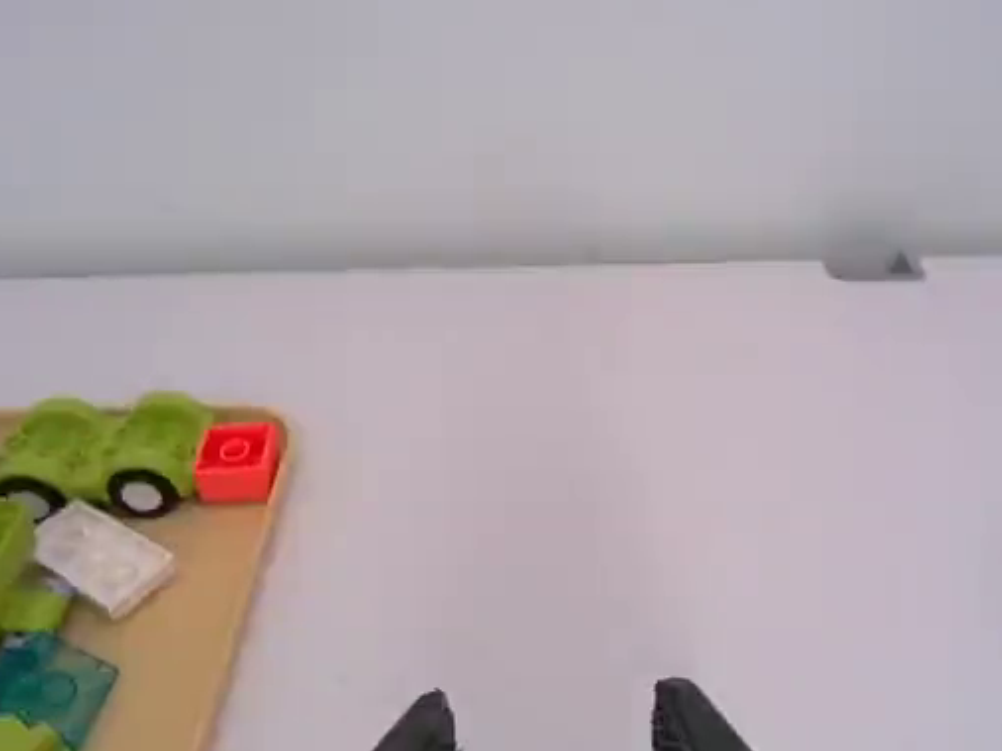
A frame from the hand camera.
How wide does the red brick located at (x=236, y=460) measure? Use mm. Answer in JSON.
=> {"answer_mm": 37}
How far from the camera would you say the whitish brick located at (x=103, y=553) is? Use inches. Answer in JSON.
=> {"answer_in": 12.6}
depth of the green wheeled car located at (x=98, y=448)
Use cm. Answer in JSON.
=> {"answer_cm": 35.4}
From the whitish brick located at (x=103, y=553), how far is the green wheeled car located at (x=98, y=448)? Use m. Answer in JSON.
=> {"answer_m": 0.059}
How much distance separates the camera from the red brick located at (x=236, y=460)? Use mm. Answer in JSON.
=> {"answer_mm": 354}
